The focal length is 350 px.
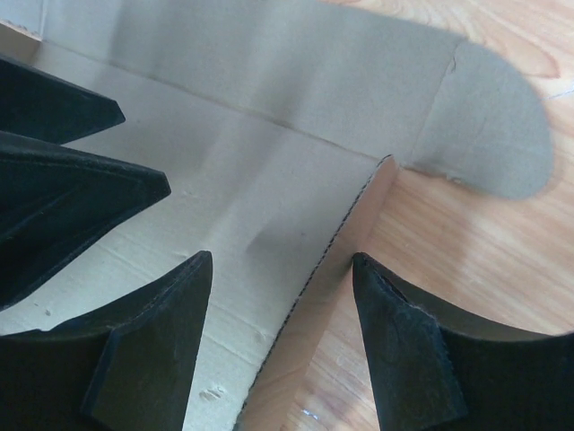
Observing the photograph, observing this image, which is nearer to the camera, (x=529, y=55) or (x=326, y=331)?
(x=529, y=55)

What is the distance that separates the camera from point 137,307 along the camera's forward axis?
0.288 feet

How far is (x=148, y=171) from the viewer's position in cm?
14.2

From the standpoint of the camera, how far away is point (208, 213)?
0.673 ft

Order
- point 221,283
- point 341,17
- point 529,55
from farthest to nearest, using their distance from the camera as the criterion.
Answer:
point 221,283, point 341,17, point 529,55

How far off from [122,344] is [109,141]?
0.627ft

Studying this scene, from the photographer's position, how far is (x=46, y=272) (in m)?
0.125

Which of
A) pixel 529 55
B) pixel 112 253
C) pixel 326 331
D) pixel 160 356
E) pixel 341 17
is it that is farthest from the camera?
pixel 112 253

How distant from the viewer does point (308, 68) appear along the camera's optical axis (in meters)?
0.173

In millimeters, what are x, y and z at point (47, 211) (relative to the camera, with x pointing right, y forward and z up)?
(-82, 120, 1)

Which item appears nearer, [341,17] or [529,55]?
[529,55]

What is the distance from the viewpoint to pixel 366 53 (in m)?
0.162

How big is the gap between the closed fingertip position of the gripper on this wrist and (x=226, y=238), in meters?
0.060

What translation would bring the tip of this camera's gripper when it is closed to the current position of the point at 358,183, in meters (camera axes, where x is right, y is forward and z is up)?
(0.043, 0.022, 0.034)

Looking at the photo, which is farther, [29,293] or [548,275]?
[548,275]

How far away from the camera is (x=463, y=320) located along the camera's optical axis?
7.9cm

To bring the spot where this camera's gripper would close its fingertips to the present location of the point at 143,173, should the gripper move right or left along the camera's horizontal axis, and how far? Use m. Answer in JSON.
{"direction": "left", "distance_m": 0.051}

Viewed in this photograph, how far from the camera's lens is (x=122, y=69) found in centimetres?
21.6

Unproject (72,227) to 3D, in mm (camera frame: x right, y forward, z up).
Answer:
(-80, 130, -5)

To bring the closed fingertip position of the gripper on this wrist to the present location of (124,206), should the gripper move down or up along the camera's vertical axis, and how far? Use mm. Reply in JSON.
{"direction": "up", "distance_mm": 23}

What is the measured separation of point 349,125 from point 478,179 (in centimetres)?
6.3

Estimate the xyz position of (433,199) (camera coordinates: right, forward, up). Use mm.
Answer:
(68, 160, 6)

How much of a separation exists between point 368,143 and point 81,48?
0.646ft

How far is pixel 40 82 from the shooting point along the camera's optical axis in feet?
0.531

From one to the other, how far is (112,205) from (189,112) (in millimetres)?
85

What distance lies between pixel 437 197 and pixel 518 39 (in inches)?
2.79

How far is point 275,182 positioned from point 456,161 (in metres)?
0.088
